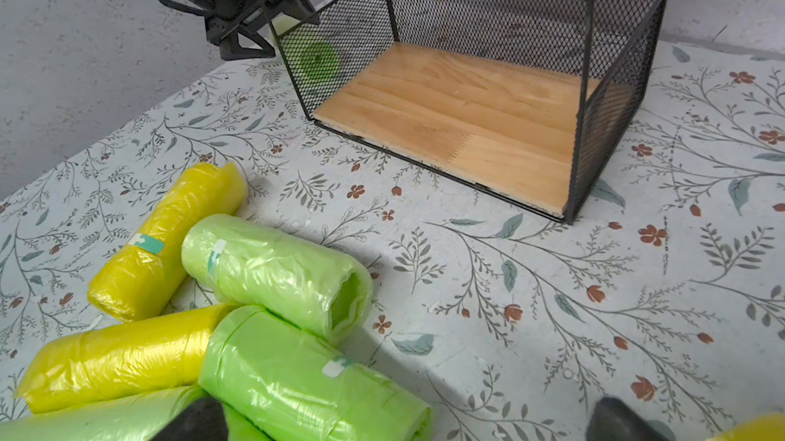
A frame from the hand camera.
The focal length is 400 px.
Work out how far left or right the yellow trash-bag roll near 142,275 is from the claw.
Left by 19.9 cm.
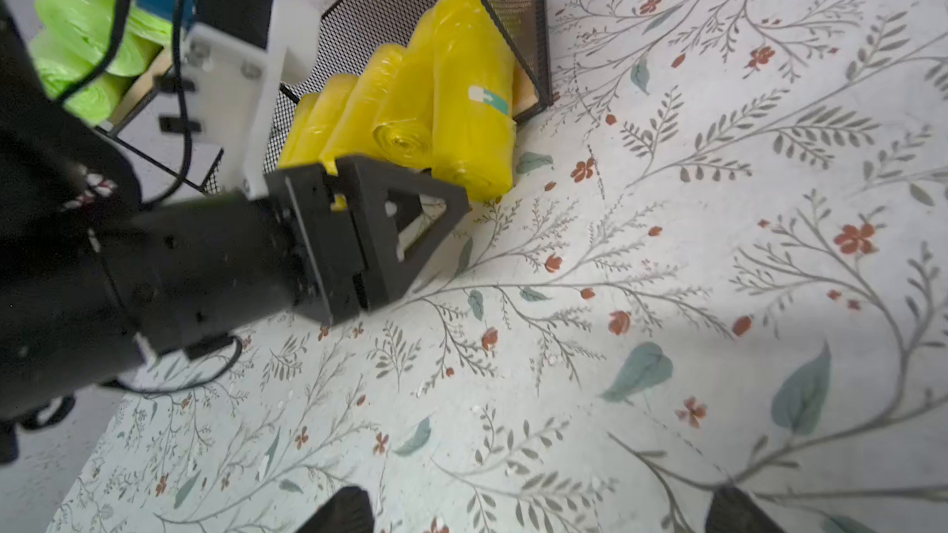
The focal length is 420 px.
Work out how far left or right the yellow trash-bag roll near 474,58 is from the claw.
Left by 4.4 cm.
